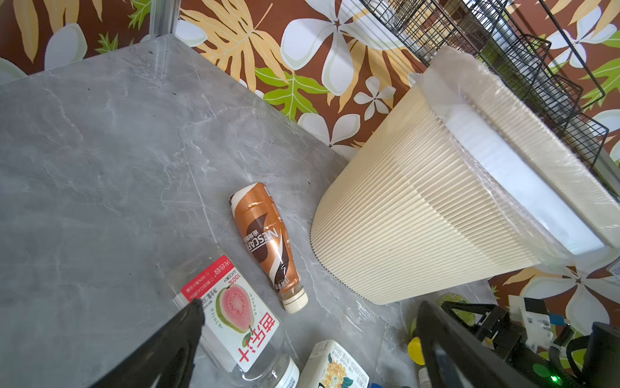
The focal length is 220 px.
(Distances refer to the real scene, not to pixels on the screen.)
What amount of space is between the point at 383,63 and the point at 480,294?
0.664 meters

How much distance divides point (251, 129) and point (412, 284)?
0.392 meters

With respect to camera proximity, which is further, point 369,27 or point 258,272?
point 369,27

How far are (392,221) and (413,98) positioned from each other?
0.485 ft

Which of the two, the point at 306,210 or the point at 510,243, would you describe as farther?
the point at 306,210

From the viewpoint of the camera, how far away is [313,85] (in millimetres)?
543

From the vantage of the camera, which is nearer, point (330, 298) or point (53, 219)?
point (53, 219)

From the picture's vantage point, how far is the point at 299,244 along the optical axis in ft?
1.188

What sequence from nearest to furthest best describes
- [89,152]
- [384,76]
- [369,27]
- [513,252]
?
1. [513,252]
2. [89,152]
3. [369,27]
4. [384,76]

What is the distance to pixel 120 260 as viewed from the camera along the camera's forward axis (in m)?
0.221

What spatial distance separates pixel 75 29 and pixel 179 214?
0.332 m

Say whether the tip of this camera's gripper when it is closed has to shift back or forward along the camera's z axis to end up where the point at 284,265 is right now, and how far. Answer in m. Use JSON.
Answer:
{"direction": "forward", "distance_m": 0.181}

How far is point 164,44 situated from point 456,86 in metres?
0.540

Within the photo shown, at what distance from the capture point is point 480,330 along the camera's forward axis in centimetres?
30.7

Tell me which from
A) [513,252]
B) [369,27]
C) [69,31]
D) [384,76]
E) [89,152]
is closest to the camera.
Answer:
[513,252]

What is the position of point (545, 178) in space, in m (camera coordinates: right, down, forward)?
(0.191, -0.010, 0.174)

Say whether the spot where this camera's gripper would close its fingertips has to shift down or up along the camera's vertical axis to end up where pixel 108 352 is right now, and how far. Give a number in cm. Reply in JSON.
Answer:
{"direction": "down", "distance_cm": 7.8}

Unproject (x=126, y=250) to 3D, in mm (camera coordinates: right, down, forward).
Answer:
(-192, 58, 228)

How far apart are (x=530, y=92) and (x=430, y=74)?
399 millimetres

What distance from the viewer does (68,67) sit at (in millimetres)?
304

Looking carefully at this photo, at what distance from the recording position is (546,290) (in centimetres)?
65.7

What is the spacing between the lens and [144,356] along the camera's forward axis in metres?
0.065

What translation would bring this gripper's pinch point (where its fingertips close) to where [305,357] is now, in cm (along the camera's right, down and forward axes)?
(-0.4, 14.2, 17.5)

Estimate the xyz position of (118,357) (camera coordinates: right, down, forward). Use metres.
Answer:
(-0.163, 0.132, 0.185)

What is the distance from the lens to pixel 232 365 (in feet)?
0.639

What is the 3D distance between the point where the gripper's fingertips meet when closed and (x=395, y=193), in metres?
0.189

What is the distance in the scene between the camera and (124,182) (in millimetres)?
262
